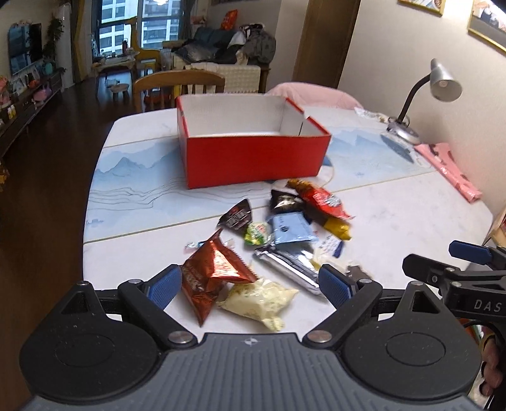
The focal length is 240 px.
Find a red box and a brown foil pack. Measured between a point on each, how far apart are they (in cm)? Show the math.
Red box: pixel (234, 139), depth ≈ 36.7 cm
Brown foil pack: pixel (213, 266), depth ≈ 25.6 cm
Difference across the image ≈ 17.6 cm
Depth difference = 36.7 − 25.6 = 11.1 cm
Total distance = √(difference across the image² + depth difference²) = √(17.6² + 11.1²) = 20.8 cm
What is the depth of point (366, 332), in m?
0.06
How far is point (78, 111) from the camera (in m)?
2.28
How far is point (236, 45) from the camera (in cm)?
195.6
